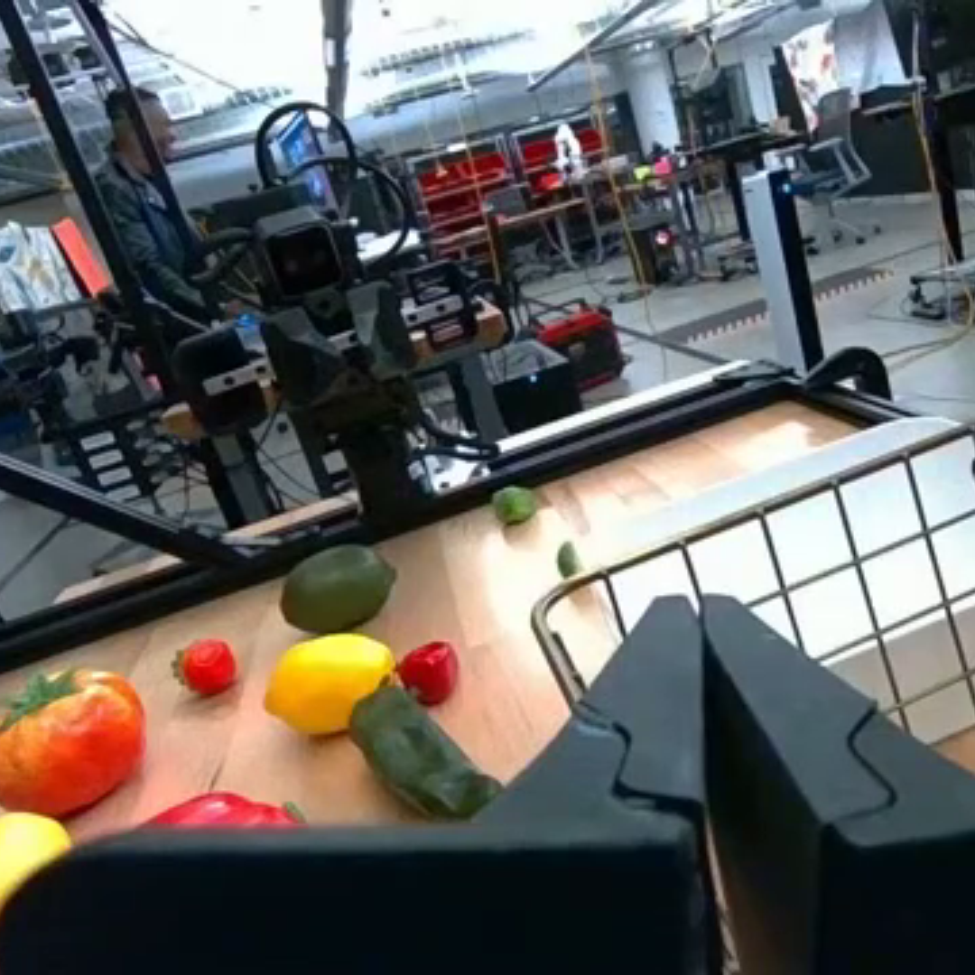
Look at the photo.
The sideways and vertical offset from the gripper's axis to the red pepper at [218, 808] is 0.15 m left and 0.16 m down.
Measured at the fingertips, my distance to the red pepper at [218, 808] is 0.27 m.
